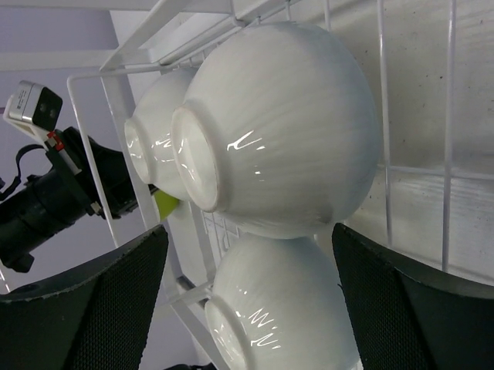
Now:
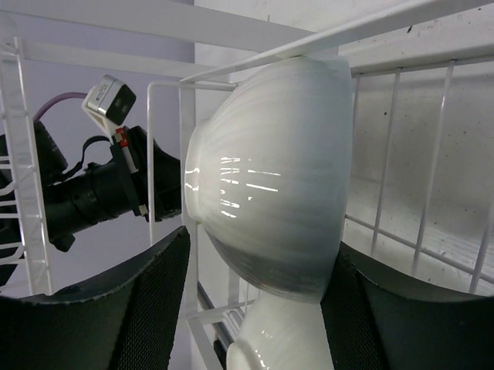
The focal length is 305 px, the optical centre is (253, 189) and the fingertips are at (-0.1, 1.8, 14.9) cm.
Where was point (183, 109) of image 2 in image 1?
[111, 99]
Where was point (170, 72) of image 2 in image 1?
[87, 63]
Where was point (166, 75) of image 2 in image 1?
[84, 66]
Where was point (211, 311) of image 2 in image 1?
[193, 290]
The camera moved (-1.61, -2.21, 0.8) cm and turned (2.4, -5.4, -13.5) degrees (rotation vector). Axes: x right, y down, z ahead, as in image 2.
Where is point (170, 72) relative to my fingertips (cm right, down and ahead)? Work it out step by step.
In image 1: (87, 63)
Lens distortion: small, but the point shifts too little to triangulate reliably
Estimated depth ≈ 26.9 cm
Right of the camera = (x − centre x) × depth ÷ focal length = (170 − 253) × 26.9 ÷ 305 = -7.3 cm
Down from the camera = (y − centre y) × depth ÷ focal length = (72 − 189) × 26.9 ÷ 305 = -10.3 cm
From the fingertips = (right, down, depth) − fingertips = (-7.3, -10.3, 26.9) − (-0.1, 1.8, 14.9) = (-7.2, -12.1, 12.0) cm
If I closed now, would that point be between the fingertips? no
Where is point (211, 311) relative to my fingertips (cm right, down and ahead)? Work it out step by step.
In image 1: (193, 290)
Lens distortion: small
Corrected for the turn = (193, 290) rotated by (-2.4, 5.4, 13.5) degrees = (198, 289)
Disparity in y = 289 − 311 = -22 px
Pixels from centre = 289 − 189 = 100 px
Depth = (focal length × move down − pixels from centre × move ahead) ÷ disparity = (305 × (-2.21) − 100 × 0.8) ÷ (-22) = (-674.05 − 80) ÷ (-22) = -754.05 ÷ (-22) = 34.3 cm
Right of the camera = (x − centre x) × depth ÷ focal length = (211 − 253) × 34.3 ÷ 305 = -4.7 cm
Down from the camera = (y − centre y) × depth ÷ focal length = (311 − 189) × 34.3 ÷ 305 = 13.7 cm
From the fingertips = (right, down, depth) − fingertips = (-4.7, 13.7, 34.3) − (-0.1, 1.8, 14.9) = (-4.6, 11.9, 19.4) cm
If I closed now, would that point be between the fingertips? no
